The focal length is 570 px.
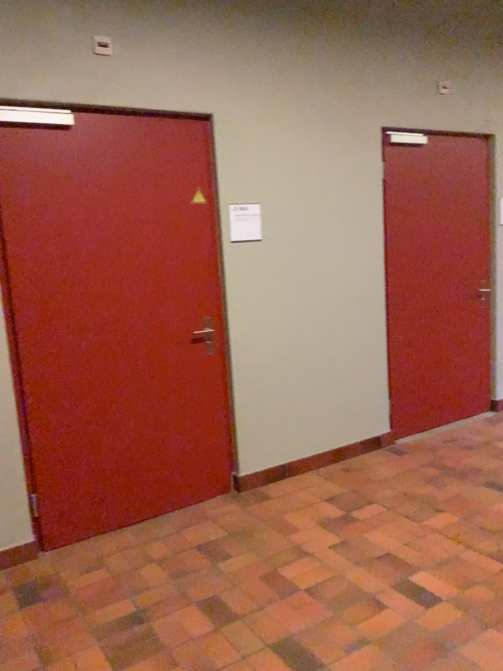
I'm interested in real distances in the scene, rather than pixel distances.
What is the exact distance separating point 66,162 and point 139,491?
176 centimetres

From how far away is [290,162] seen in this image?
136 inches

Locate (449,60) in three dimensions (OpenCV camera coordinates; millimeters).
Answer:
(1421, -1977, 4103)

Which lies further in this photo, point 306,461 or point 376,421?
point 376,421

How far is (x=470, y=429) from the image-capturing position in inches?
167

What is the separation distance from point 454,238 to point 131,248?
259 cm

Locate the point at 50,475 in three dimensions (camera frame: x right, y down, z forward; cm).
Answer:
(-101, 70, 287)

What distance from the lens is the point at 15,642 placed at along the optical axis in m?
2.20

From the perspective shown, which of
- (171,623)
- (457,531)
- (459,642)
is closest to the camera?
(459,642)

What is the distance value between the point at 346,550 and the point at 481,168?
126 inches

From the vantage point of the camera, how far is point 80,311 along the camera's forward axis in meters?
2.89

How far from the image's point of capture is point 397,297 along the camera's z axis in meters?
4.08

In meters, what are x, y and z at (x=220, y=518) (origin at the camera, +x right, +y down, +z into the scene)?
(-0.17, 0.99, 3.09)

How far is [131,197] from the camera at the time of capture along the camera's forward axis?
117 inches

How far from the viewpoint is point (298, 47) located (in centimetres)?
339

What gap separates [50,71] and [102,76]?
0.25 meters

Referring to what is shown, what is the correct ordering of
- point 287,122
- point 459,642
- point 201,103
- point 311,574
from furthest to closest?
point 287,122 > point 201,103 > point 311,574 > point 459,642

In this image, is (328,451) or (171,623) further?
(328,451)

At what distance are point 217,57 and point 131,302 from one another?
56.1 inches

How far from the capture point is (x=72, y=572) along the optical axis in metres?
2.65

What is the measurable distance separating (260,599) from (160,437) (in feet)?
3.65

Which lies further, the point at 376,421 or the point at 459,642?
the point at 376,421

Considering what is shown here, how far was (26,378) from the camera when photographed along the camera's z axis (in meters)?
2.77
